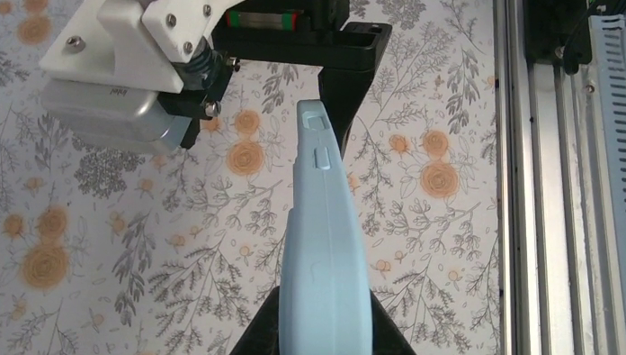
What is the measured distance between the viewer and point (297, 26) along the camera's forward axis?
0.504ft

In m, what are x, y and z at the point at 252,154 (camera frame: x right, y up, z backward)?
(-0.064, 0.024, -0.411)

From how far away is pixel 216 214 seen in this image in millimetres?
394

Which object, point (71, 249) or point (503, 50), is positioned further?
point (503, 50)

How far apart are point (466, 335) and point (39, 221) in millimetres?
432

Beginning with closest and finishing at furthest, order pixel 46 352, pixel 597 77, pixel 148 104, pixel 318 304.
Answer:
pixel 318 304 → pixel 148 104 → pixel 46 352 → pixel 597 77

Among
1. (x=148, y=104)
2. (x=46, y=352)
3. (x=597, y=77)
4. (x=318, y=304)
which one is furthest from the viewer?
(x=597, y=77)

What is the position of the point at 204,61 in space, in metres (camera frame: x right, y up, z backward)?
(-0.034, 0.036, -0.120)

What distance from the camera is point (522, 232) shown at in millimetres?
387

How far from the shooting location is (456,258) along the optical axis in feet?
1.250

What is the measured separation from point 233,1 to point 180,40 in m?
0.038

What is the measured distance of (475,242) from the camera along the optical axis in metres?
0.385

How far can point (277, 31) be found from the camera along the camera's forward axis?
0.513 ft

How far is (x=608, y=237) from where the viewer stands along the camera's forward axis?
0.381 meters

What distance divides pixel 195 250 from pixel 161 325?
0.074 m

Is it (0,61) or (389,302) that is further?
(0,61)

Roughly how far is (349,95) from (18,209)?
1.297 ft

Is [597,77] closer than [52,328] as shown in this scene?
No

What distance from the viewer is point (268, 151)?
41.2cm

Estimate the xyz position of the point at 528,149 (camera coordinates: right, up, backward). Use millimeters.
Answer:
(229, 30, -410)

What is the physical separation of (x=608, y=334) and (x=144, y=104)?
435mm

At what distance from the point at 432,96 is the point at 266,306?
395 millimetres

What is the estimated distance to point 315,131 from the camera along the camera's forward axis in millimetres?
114
